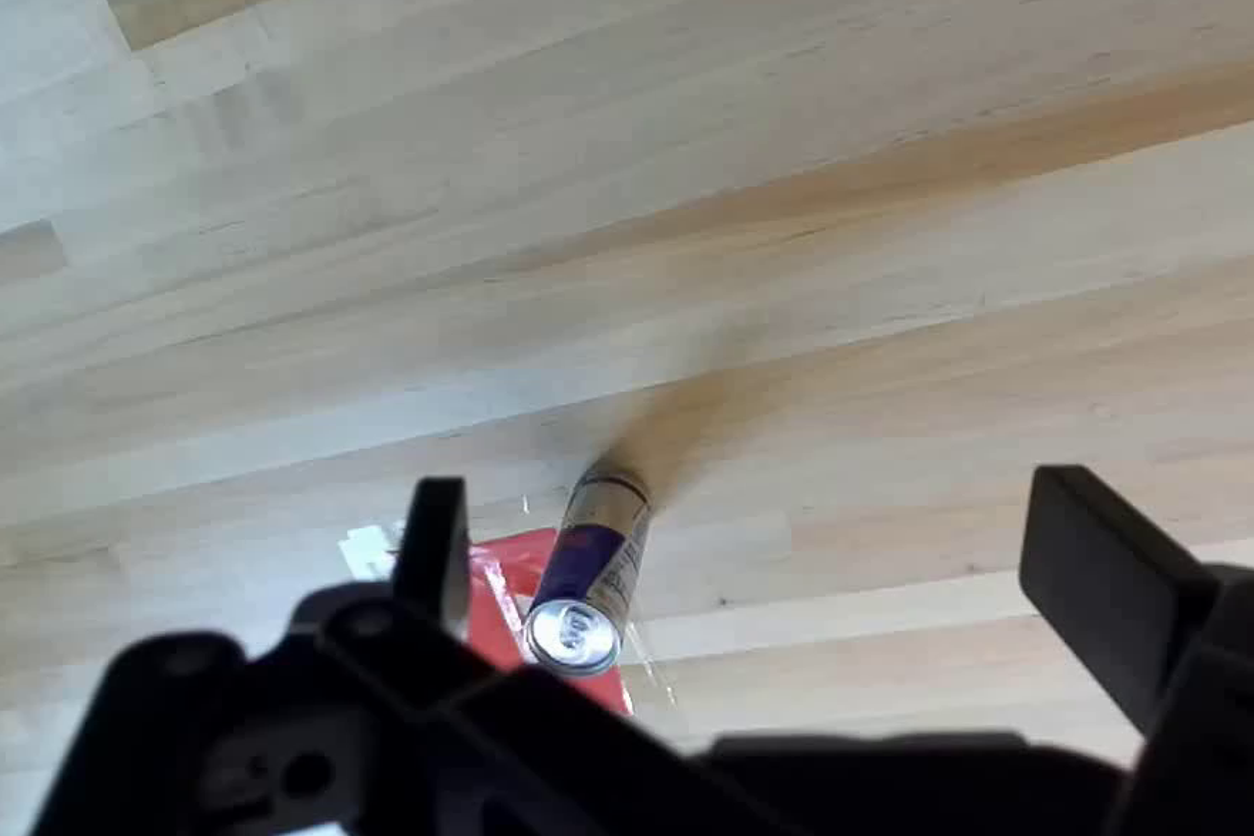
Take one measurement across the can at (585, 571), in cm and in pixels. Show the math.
Actual span ≈ 4.9 cm
Edge pixels: (548, 562), (635, 583)
Span in the image = sqrt((635 - 548)^2 + (583 - 562)^2) = 89 px
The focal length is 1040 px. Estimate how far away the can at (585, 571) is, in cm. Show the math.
Depth = focal length * actual span / span in the image = 1040 * 4.9 / 89 = 57.3 cm
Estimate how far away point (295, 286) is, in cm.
64.2
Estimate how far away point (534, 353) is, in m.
0.626
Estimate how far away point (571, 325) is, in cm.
61.2
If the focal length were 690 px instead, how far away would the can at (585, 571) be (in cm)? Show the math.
Depth = focal length * actual span / span in the image = 690 * 4.9 / 89 = 38.0 cm
